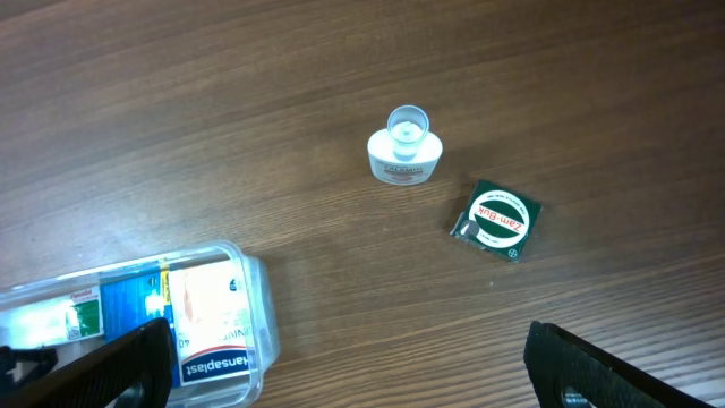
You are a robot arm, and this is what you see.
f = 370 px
From the camera's point of view, which way should the gripper move to reach the dark green square Zam-Buk packet near x=496, y=220, left or right?
right
After turning this image 90 degrees to the right, is the container near x=215, y=251 in the top or bottom half?
top
Turning the photo 90 degrees so its left edge becomes the bottom, would the dark green square Zam-Buk packet near x=496, y=220 be below or above the gripper?
above
